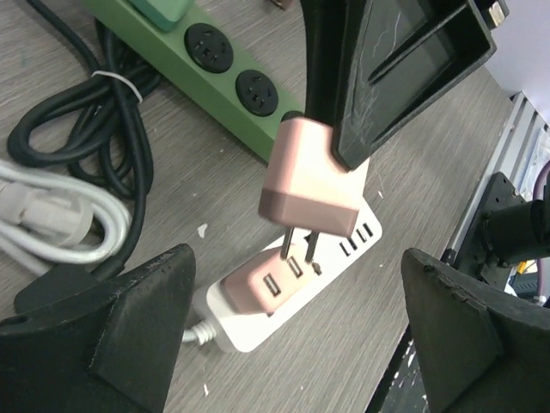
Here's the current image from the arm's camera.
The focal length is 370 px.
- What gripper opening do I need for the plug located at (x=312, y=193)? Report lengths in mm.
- 42 millimeters or so.
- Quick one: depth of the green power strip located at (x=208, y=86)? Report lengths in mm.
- The green power strip located at (x=208, y=86) sits about 255 millimeters away.
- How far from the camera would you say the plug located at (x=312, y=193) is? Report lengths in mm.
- Roughly 154 millimeters from the viewpoint.
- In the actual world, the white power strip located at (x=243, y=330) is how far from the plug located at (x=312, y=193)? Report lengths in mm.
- I get 120 millimeters.
